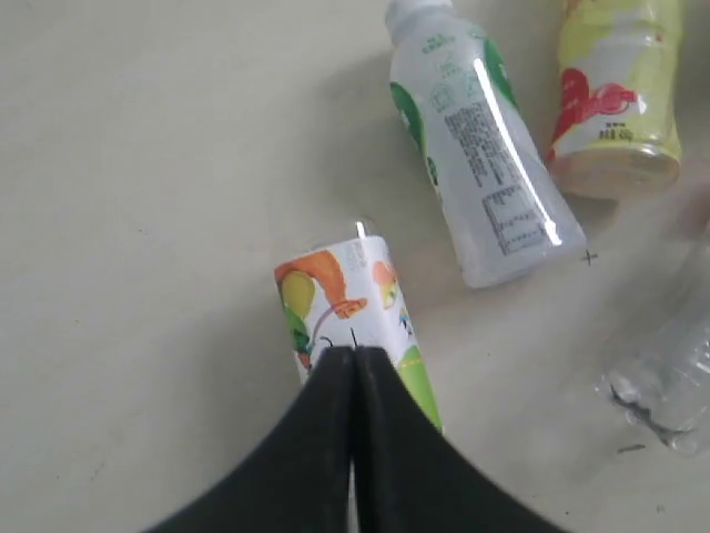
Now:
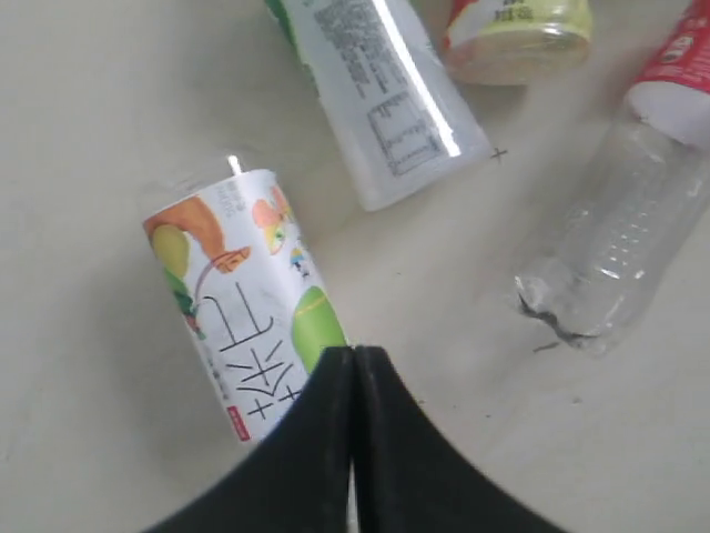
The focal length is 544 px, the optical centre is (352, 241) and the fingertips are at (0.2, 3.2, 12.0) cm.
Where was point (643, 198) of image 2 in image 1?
out of view
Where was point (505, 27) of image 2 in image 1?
[607, 143]
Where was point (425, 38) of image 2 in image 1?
[534, 148]
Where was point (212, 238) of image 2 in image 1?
[336, 286]
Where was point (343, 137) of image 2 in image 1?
[454, 221]
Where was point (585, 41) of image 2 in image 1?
[676, 164]
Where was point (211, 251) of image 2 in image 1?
[333, 298]
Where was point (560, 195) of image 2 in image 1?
[648, 300]
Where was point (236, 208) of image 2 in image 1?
[360, 264]
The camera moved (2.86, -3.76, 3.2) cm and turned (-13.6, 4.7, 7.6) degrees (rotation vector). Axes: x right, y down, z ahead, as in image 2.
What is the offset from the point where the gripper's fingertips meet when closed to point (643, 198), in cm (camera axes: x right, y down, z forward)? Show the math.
Match in image 1: out of view, so can't triangulate
Depth ≈ 28.0 cm
Right of the camera ≈ 14.8 cm
Down from the camera ≈ -2.2 cm
Offset = (right, down, depth) - fingertips = (14.8, -2.2, 28.0) - (0.2, 3.2, 12.0) = (14.6, -5.4, 16.0) cm
Is that point where the fingertips would close? no
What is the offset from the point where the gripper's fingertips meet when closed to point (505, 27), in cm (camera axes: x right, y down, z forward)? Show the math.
Match in image 1: (607, 143)
Lens distortion: small
Corrected for the turn = (607, 143) rotated by (13.6, -4.7, -7.6) degrees = (548, -25)
Shift in y = -25 - 27 = -52 px
Pixels from centre = -25 - 241 = -266 px
Depth = (focal length * move down - pixels from centre * move ahead) / shift = (544 * (-3.76) - (-266) * 3.2) / (-52) = (-2045.44 - (-851.2)) / (-52) = -1194.24 / (-52) = 23.0 cm
Right of the camera = (x - centre x) * depth / focal length = (505 - 352) * 23.0 / 544 = 6.5 cm
Down from the camera = (y - centre y) * depth / focal length = (27 - 241) * 23.0 / 544 = -9.0 cm
Offset = (right, down, depth) - fingertips = (6.5, -9.0, 23.0) - (0.2, 3.2, 12.0) = (6.3, -12.2, 11.0) cm
Is that point where the fingertips would close? no
